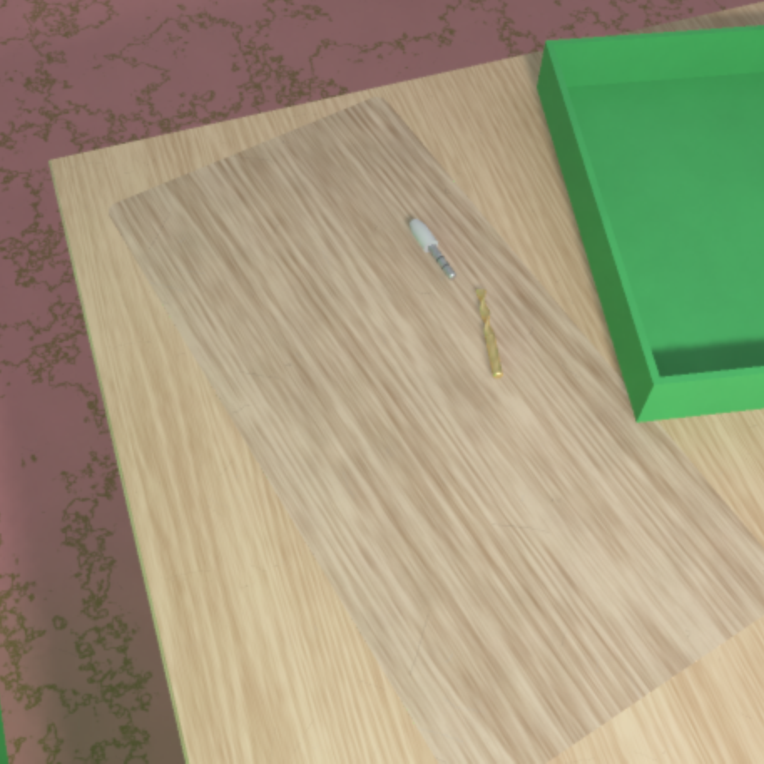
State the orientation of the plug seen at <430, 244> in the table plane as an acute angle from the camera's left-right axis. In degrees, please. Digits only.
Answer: 62
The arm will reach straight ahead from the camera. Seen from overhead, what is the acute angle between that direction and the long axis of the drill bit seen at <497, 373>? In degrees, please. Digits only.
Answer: 8
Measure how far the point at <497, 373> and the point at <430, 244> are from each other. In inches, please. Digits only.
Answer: 4.3
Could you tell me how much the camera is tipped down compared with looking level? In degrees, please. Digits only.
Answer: 59
